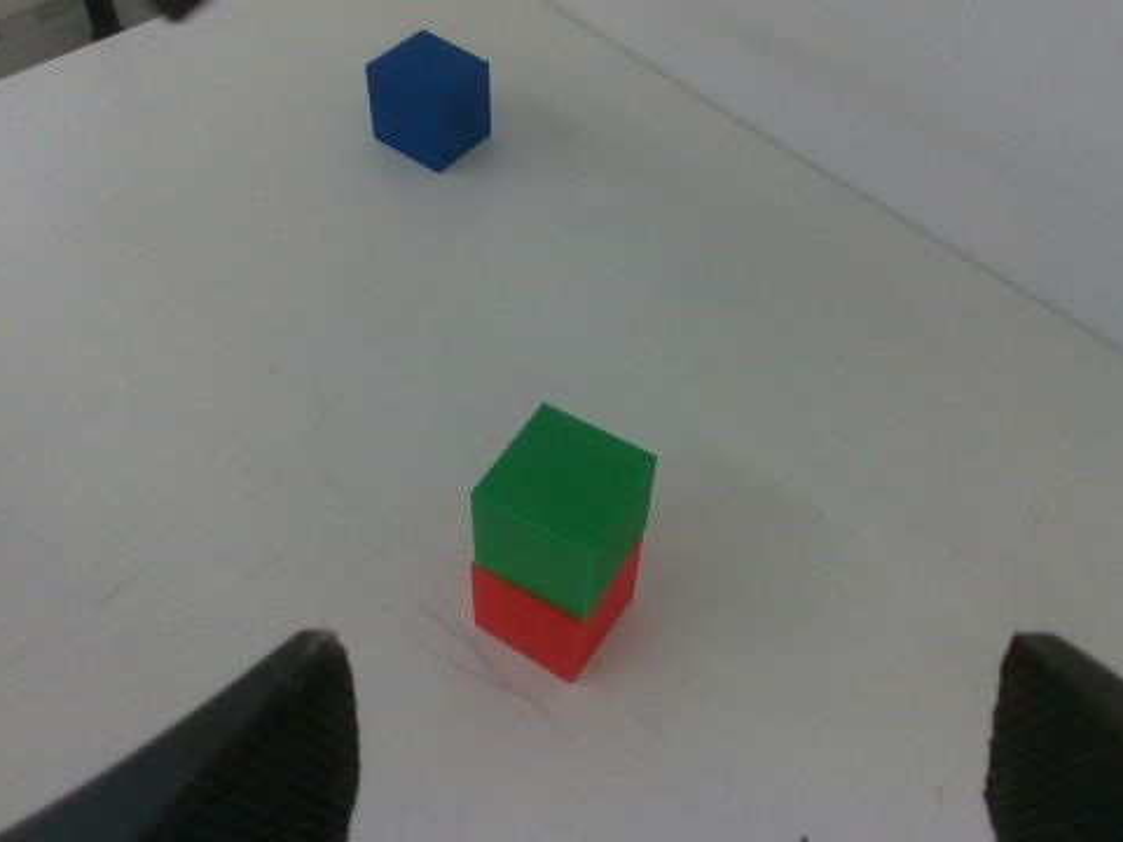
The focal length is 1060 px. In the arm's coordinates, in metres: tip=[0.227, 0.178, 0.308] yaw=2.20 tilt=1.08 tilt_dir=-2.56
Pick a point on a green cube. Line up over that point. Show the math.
Green cube: pixel (560, 508)
Spot straight below the gripper: below the image
Offset right in the image ≈ -0.012 m
Offset up in the image ≈ 0.170 m
Image right, in the arm's axes = (cos(yaw), sin(yaw)) = (cos(2.20), sin(2.20)) = (-0.589, 0.808)
Image up, in the arm's axes = (-sin(yaw), cos(yaw)) = (-0.808, -0.589)
Move = offset right * image right + offset up * image up = -0.012 * (-0.589, 0.808) + 0.170 * (-0.808, -0.589) = (-0.130, -0.110) m
Target = tip + move = (0.227, 0.178) + (-0.130, -0.110) = (0.097, 0.068) m
Length of the move = sqrt((-0.130)^2 + (-0.110)^2) = 0.170 m
Lined up to begin with (within 0.02 m)? 0.170 >= 0.02, so no
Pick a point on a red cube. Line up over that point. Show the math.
Red cube: pixel (550, 618)
Spot straight below the gripper: below the image
Offset right in the image ≈ -0.012 m
Offset up in the image ≈ 0.158 m
Image right, in the arm's axes = (cos(yaw), sin(yaw)) = (cos(2.20), sin(2.20)) = (-0.589, 0.808)
Image up, in the arm's axes = (-sin(yaw), cos(yaw)) = (-0.808, -0.589)
Move = offset right * image right + offset up * image up = -0.012 * (-0.589, 0.808) + 0.158 * (-0.808, -0.589) = (-0.121, -0.103) m
Target = tip + move = (0.227, 0.178) + (-0.121, -0.103) = (0.106, 0.075) m
Length of the move = sqrt((-0.121)^2 + (-0.103)^2) = 0.159 m
Lined up to begin with (within 0.02 m)? 0.159 >= 0.02, so no
